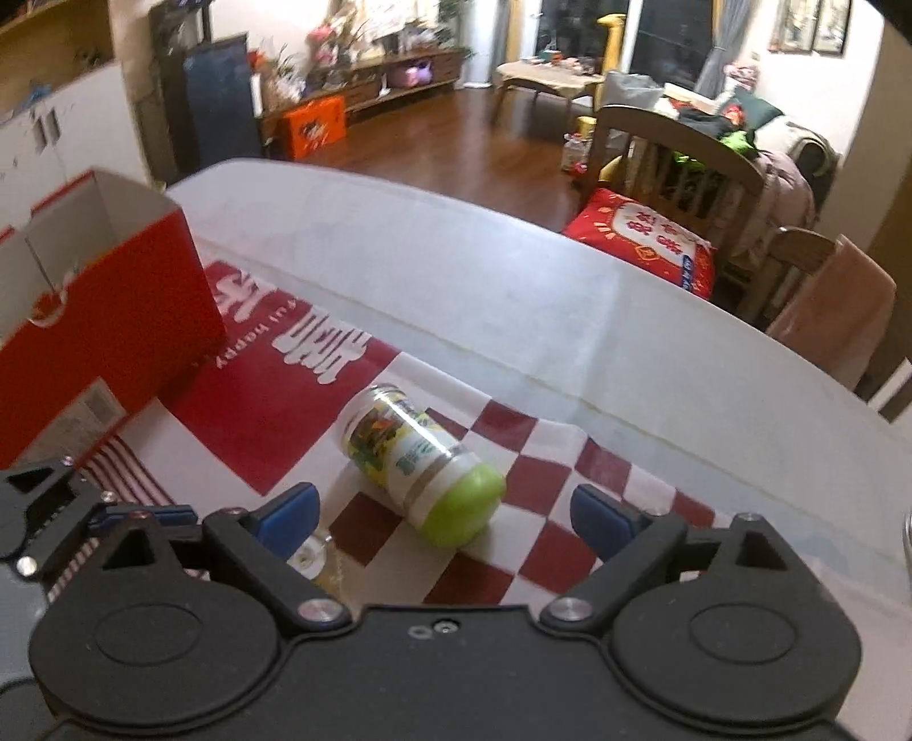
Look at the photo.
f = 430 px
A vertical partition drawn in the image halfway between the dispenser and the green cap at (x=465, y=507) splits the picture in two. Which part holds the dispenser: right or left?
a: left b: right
a: left
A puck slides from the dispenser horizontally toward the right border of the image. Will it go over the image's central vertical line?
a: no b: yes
b: yes
